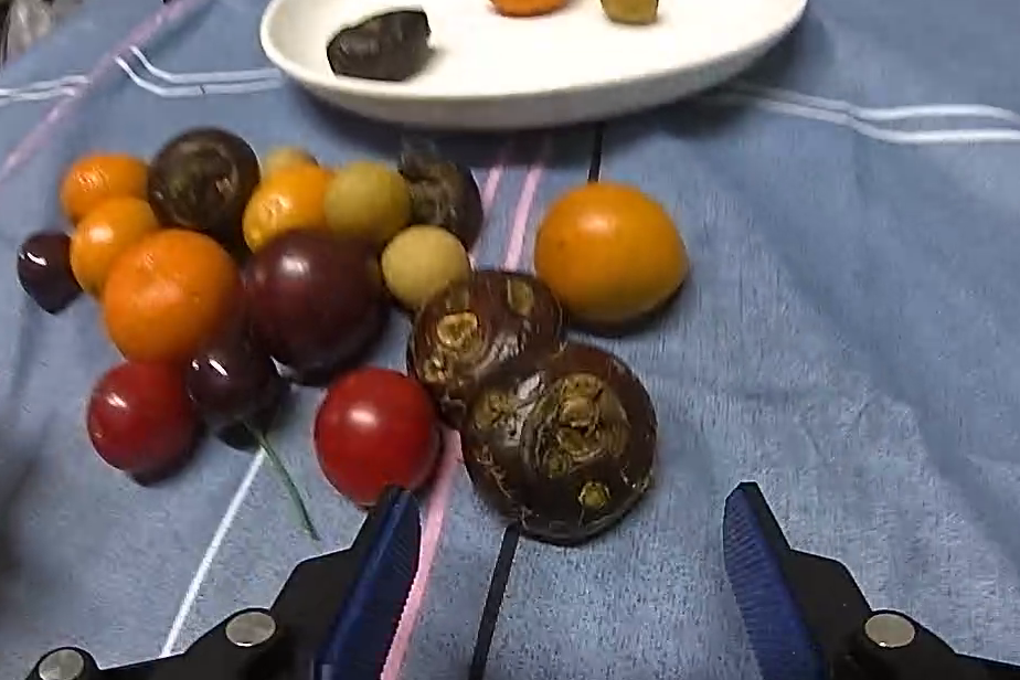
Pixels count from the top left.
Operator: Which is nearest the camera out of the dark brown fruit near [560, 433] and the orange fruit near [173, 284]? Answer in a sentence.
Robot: It's the dark brown fruit.
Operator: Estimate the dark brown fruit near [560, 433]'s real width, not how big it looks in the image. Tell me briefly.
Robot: Roughly 40 mm.
